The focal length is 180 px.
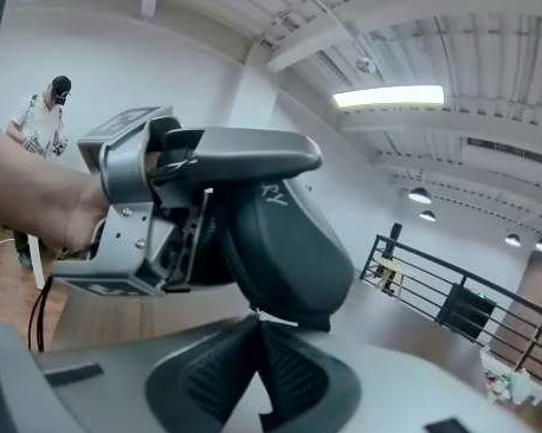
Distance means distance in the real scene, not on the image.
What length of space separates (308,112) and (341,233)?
294.8cm

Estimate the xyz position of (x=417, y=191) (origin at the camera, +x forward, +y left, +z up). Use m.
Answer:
(3.326, -3.213, 0.580)

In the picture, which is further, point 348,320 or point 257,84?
point 257,84

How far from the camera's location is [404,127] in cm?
233.8

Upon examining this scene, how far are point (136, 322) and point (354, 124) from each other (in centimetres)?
386.3

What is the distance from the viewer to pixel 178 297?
40.2 cm

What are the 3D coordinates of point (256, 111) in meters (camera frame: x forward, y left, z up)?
(2.133, 0.179, 1.365)

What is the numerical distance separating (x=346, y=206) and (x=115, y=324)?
4.559 m

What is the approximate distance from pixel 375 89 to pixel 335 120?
5.967 ft

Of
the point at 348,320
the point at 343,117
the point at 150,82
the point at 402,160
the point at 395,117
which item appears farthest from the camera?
the point at 402,160

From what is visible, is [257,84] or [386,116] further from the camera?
[386,116]

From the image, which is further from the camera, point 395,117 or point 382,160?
point 382,160

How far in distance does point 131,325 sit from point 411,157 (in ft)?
17.851

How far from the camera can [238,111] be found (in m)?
2.003

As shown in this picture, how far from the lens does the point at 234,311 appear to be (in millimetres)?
426

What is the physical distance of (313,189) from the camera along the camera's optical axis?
346.3 centimetres

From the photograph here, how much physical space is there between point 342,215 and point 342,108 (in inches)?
94.94

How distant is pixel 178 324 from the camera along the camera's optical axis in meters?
0.318

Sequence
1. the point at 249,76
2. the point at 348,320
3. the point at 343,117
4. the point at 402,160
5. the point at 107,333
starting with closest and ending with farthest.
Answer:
the point at 107,333 < the point at 348,320 < the point at 249,76 < the point at 343,117 < the point at 402,160

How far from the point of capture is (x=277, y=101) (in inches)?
100.51

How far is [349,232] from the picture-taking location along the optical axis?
4629 millimetres

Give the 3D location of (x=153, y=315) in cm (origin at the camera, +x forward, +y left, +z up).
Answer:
(31.3, 25.8, -21.8)

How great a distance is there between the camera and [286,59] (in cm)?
174.0
